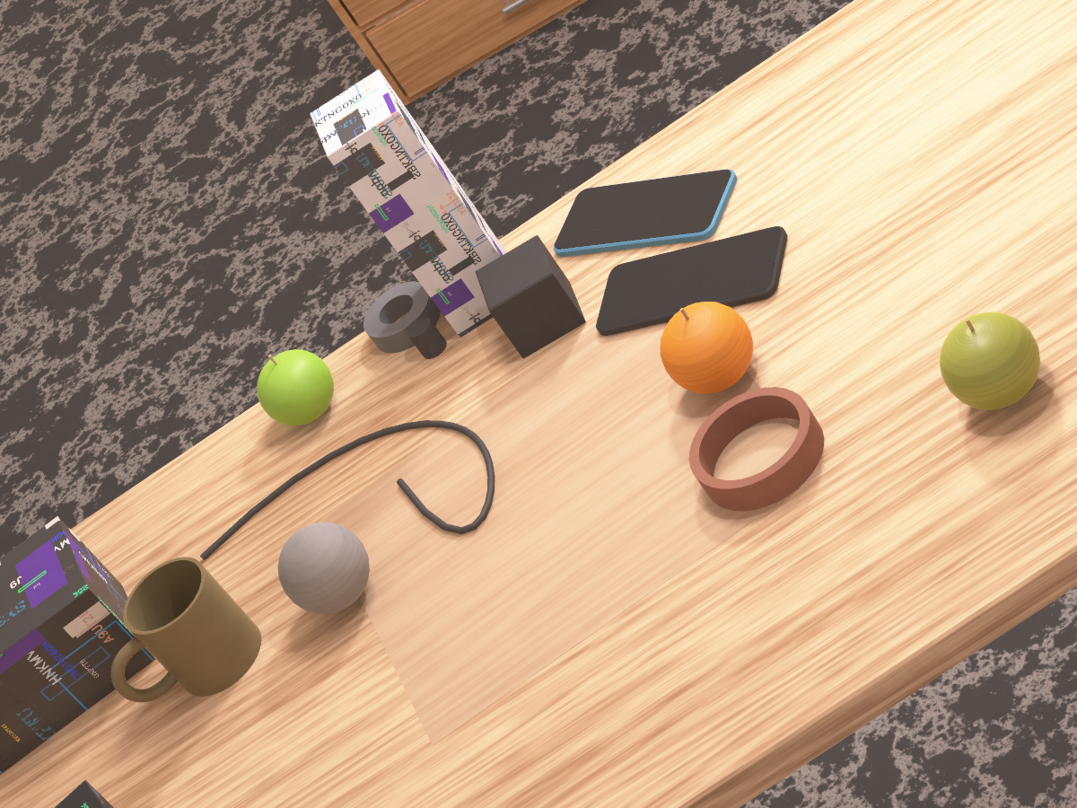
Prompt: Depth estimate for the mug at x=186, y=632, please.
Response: 1.9 meters

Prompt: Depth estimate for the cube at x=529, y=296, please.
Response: 2.0 meters

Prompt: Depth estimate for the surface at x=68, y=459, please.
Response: 3.8 meters

